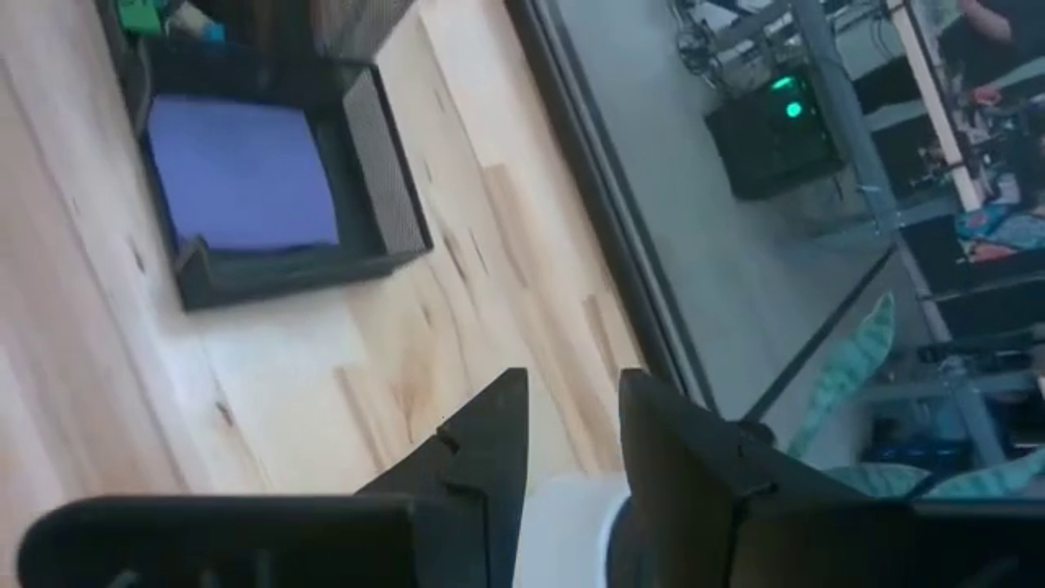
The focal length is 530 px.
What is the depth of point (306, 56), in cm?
25.0
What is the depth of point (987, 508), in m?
0.036
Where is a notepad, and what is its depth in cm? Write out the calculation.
Position in the image: (249, 195)
Endpoints: (159, 173), (325, 173)
Apparent size = 325 - 159 = 166 px
Physical size ≈ 7.5 cm
Depth = focal length × physical size / apparent size = 530 × 7.5 / 166 = 23.9 cm
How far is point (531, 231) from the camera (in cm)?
39.2
